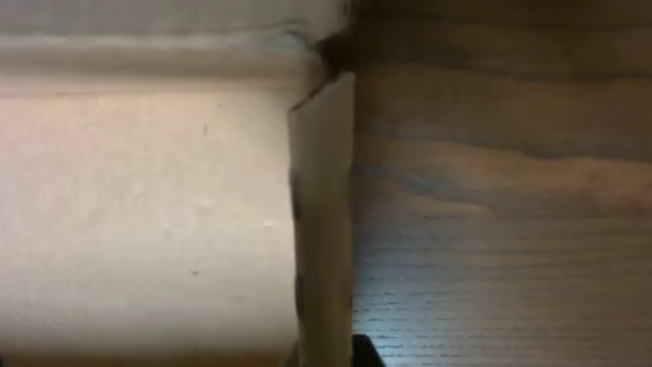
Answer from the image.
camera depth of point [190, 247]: 6.9 inches.
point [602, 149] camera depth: 6.3 inches.
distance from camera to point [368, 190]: 6.6 inches.
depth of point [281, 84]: 6.4 inches.
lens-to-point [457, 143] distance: 6.4 inches.
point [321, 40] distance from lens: 6.3 inches.
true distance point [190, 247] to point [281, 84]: 2.7 inches.
